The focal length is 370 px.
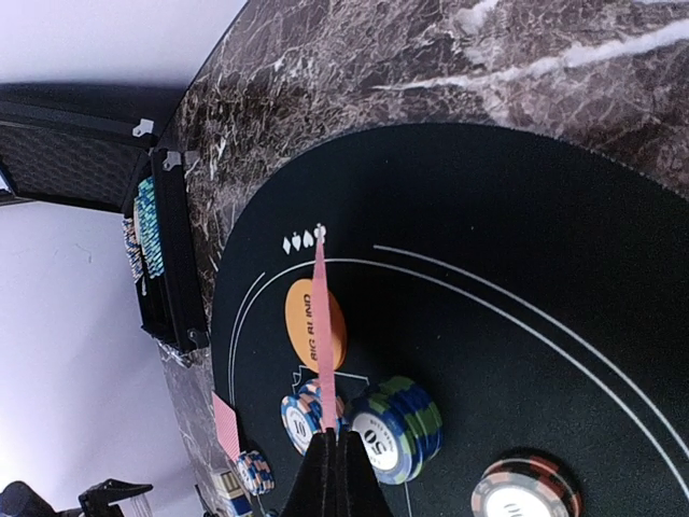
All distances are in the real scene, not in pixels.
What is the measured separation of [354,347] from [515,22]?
142 millimetres

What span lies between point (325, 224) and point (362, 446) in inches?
4.12

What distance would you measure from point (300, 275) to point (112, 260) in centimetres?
66.3

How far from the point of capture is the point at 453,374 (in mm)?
120

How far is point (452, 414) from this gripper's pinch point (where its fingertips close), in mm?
51

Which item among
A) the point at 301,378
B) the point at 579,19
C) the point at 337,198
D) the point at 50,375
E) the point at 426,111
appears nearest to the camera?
the point at 579,19

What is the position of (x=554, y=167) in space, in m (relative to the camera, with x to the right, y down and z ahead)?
(0.058, -0.024, 0.084)

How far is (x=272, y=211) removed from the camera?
20.4 centimetres

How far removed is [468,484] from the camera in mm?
117

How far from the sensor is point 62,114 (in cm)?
26.9

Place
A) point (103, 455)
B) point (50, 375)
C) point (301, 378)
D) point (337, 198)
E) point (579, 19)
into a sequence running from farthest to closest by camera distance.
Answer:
point (103, 455) → point (50, 375) → point (301, 378) → point (337, 198) → point (579, 19)

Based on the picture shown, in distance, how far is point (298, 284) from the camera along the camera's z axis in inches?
7.33

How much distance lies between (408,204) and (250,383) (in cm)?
20.8

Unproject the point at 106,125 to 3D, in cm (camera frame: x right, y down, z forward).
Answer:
(-22.4, -13.1, 29.8)

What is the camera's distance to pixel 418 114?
0.118 meters

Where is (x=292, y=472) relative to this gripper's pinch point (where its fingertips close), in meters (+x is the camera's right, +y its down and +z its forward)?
(-0.032, 0.106, 0.148)

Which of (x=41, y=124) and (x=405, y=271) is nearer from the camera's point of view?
(x=405, y=271)

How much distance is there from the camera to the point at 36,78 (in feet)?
0.814

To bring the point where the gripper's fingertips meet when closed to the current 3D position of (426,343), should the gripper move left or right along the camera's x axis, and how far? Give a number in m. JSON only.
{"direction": "right", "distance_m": 0.033}

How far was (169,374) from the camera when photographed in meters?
0.635

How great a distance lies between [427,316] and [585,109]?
0.084 meters

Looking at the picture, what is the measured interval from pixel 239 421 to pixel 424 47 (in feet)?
1.075

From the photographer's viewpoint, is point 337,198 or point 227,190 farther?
point 227,190

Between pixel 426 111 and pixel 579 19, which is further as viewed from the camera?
pixel 426 111

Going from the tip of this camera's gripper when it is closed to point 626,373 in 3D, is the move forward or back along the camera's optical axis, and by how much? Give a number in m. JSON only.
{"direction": "back", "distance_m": 0.021}

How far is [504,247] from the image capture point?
10.0 centimetres

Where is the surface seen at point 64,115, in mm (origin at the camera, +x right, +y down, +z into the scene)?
(-260, -138, 270)
